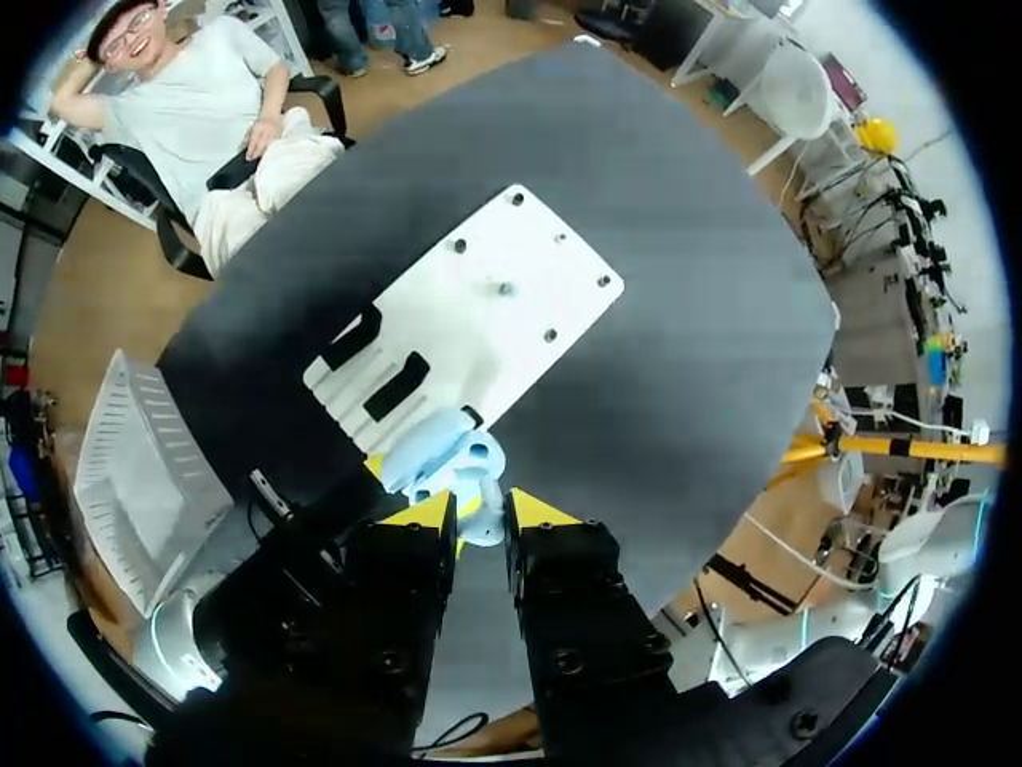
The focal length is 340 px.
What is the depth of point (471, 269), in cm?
31.1
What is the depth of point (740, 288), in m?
0.34
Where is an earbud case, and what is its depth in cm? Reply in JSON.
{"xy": [435, 456], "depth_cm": 14.3}
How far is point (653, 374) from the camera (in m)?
0.32
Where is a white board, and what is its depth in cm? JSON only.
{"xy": [497, 306], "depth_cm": 31.0}
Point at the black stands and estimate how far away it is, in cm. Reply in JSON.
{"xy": [395, 385], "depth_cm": 27.6}
